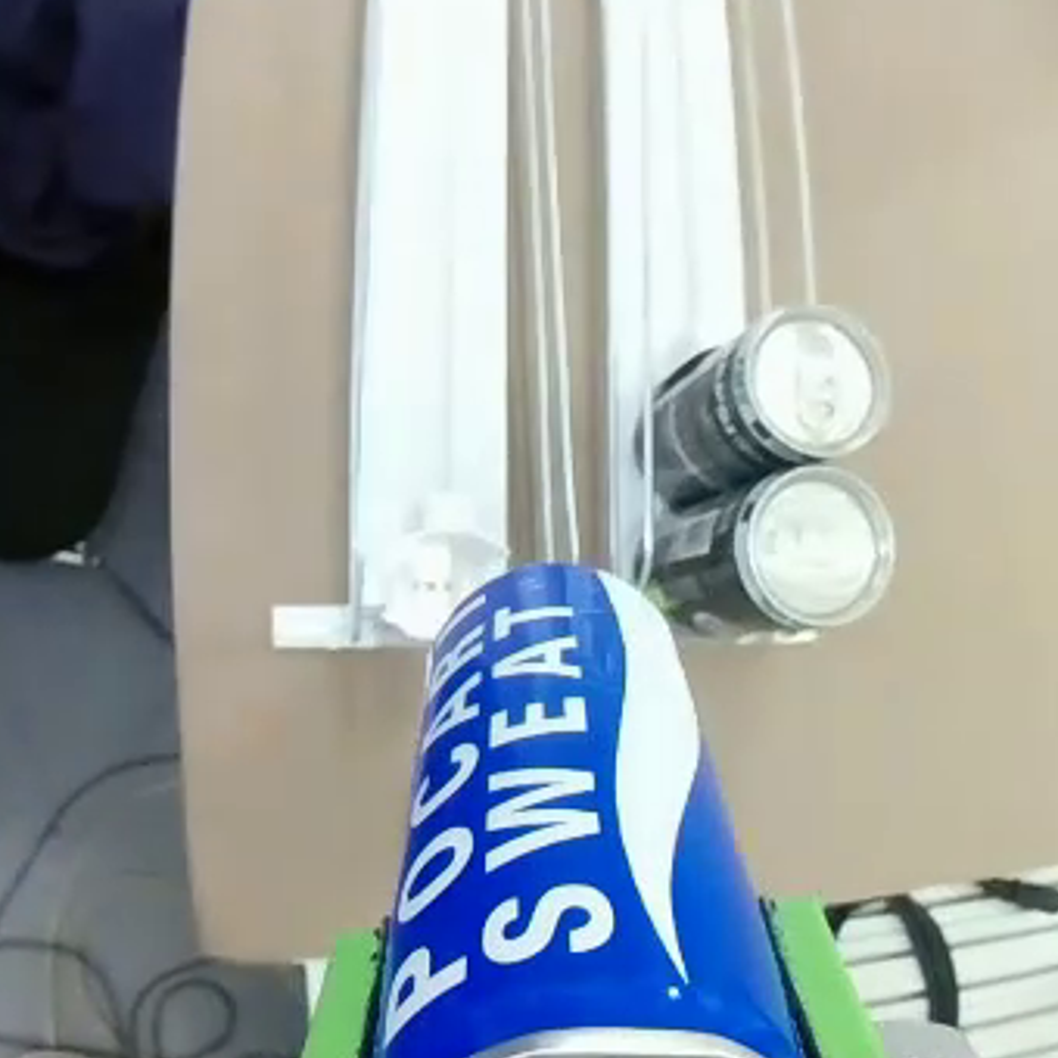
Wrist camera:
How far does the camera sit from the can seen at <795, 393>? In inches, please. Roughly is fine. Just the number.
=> 14
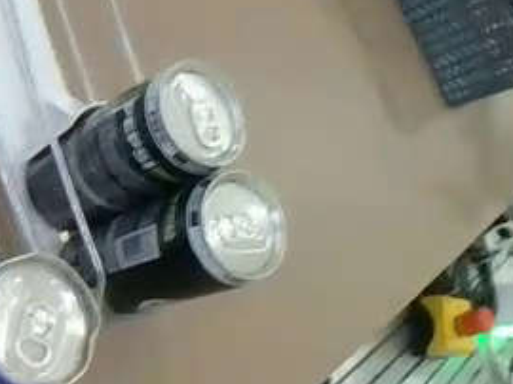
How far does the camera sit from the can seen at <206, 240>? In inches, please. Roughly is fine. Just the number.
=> 12
